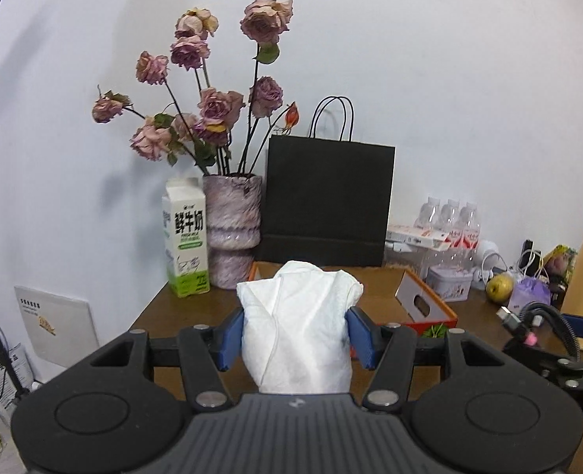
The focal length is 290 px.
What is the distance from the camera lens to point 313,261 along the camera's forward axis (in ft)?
1.995

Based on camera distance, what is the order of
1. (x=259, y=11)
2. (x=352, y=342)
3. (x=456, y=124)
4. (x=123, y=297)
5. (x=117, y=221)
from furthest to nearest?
(x=123, y=297) → (x=117, y=221) → (x=456, y=124) → (x=259, y=11) → (x=352, y=342)

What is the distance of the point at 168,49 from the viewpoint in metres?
0.588

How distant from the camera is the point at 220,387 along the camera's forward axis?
0.064m

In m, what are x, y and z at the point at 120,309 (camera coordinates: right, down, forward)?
(-0.521, 0.216, 0.761)

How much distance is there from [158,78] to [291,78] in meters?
0.314

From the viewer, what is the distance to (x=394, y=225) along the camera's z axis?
697 mm

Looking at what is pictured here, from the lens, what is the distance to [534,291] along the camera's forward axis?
0.482 m

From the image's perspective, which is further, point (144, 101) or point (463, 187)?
point (463, 187)

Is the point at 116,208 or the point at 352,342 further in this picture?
the point at 116,208

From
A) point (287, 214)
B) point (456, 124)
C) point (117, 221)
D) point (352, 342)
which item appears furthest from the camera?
point (117, 221)

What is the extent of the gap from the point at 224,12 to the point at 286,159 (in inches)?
17.59

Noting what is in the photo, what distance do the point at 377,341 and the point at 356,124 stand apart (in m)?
0.640

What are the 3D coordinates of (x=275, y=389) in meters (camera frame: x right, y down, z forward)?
(-0.007, 0.069, 0.120)

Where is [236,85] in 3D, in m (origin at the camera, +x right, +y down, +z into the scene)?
(-0.131, -0.361, 0.623)

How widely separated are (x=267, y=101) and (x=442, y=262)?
0.568m

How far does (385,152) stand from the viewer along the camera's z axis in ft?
1.798

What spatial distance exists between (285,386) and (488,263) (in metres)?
0.772

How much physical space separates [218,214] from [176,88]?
35.4 centimetres

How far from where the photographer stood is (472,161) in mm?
670

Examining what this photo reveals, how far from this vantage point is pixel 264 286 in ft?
0.529

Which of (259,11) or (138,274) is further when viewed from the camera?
(138,274)

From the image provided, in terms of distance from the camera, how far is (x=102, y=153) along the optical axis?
25.58 inches
